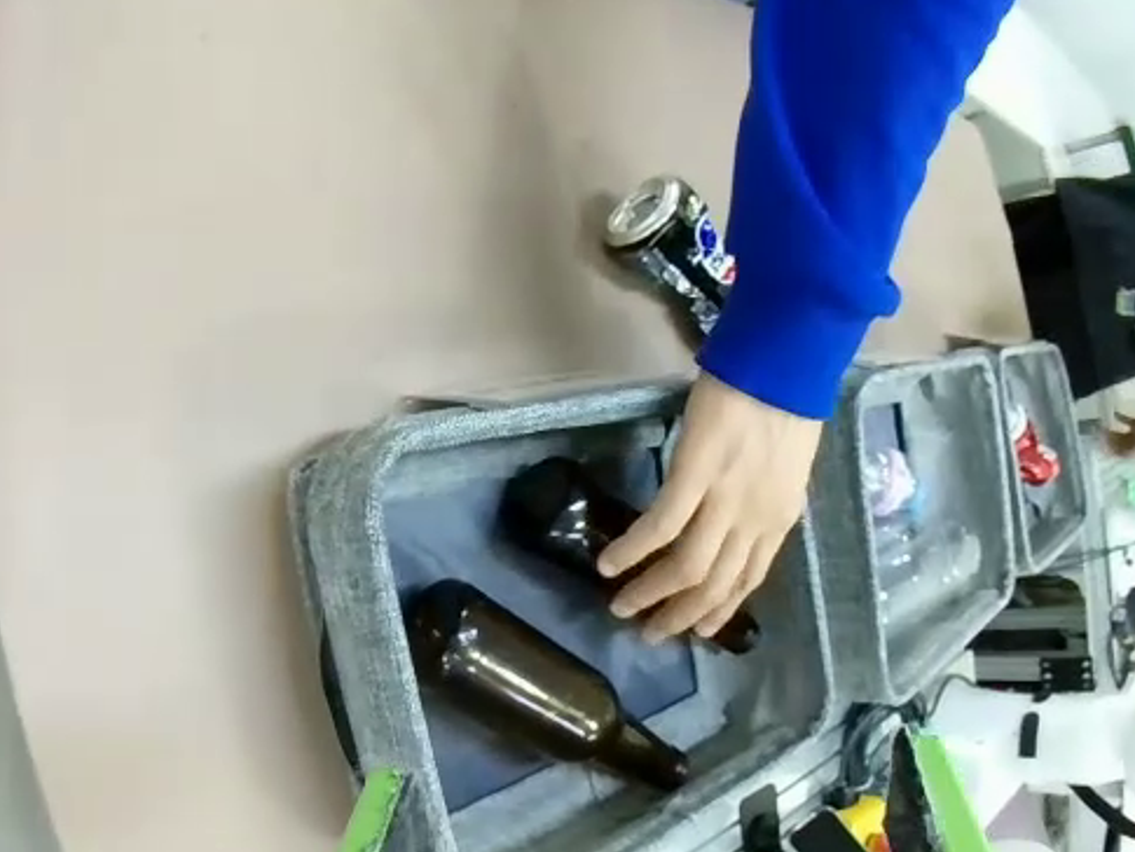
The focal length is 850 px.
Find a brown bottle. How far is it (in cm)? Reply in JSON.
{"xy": [476, 651], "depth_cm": 38.8}
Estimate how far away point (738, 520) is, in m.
0.414
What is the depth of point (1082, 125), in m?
1.775
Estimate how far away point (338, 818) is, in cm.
39.4
